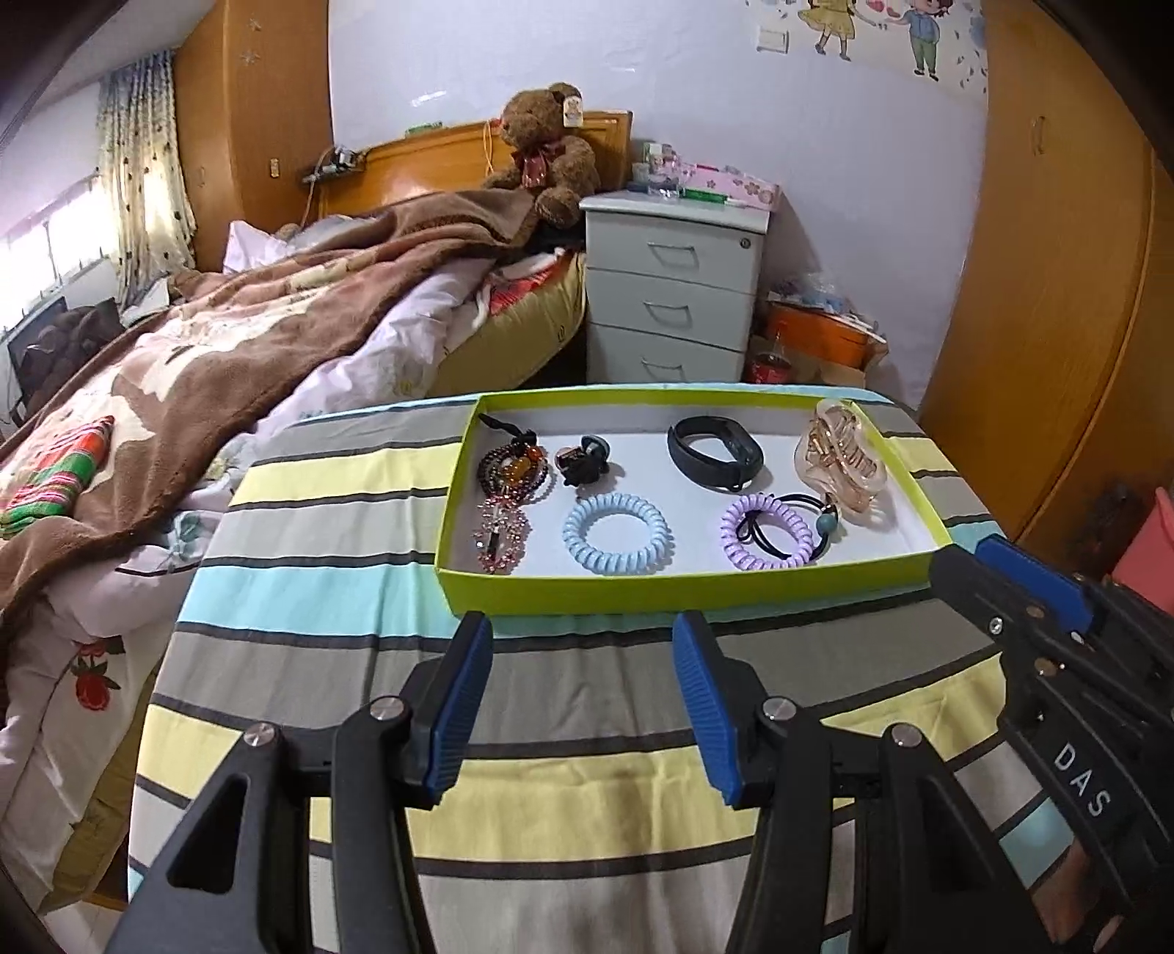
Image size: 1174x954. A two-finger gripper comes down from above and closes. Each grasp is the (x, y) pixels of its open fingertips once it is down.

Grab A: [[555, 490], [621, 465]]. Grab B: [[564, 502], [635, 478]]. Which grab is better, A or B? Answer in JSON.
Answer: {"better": "A", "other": "slips"}

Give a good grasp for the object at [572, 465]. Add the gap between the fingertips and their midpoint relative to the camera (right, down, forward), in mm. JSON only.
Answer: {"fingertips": [[535, 454], [638, 483]], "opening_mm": 67, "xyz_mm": [3, -22, 268]}

